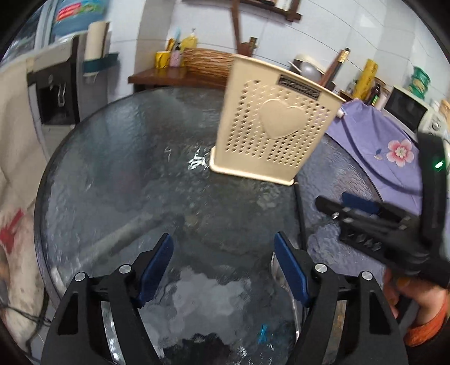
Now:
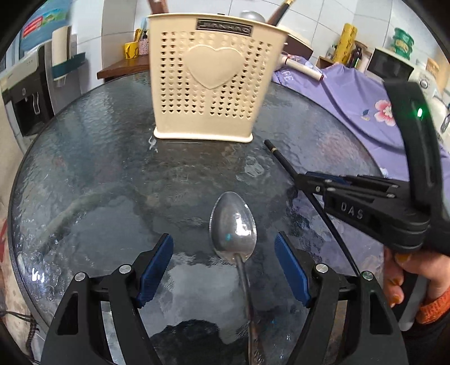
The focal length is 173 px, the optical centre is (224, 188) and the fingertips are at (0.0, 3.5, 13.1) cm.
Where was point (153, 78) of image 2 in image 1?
[227, 118]
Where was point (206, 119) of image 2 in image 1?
[261, 162]
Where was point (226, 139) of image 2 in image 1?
[272, 181]
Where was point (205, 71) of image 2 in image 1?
[274, 123]
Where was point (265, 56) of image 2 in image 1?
[323, 119]
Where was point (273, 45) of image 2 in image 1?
[331, 110]
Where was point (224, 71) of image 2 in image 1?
[289, 126]
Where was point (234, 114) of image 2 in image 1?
[285, 162]
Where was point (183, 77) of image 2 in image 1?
[253, 124]
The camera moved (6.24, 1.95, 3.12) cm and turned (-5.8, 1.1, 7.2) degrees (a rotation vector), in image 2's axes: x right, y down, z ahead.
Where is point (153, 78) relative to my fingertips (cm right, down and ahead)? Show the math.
In image 1: (227, 118)
Lens distortion: too large to triangulate
Depth ≈ 14.4 cm
Right of the camera ≈ -7.5 cm
Down from the camera ≈ -11.7 cm
From the fingertips = (right, down, depth) - fingertips = (-7.5, -11.7, 14.4) - (0.0, 3.5, 13.1) = (-7.5, -15.2, 1.3) cm
Would closing now pinch that exact spot? no
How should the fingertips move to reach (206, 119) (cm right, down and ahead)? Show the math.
In image 1: (261, 162)
Lens distortion: small
Without the rotation = (261, 162) rotated by (5.8, -1.1, -7.2) degrees = (254, 140)
Disparity in x = 254 - 206 = 48 px
Pixels from centre = 254 - 224 = 30 px
Depth = (focal length × move right - pixels from centre × move ahead) / disparity = (173 × 6.24 - 30 × 3.12) / 48 = (1079.52 - 93.6) / 48 = 985.92 / 48 = 20.5 cm
Right of the camera ≈ -2.3 cm
Down from the camera ≈ -8.8 cm
From the fingertips = (right, down, depth) - fingertips = (-2.3, -8.8, 20.5) - (0.0, 3.5, 13.1) = (-2.3, -12.3, 7.4) cm
Would closing now pinch that exact spot? no
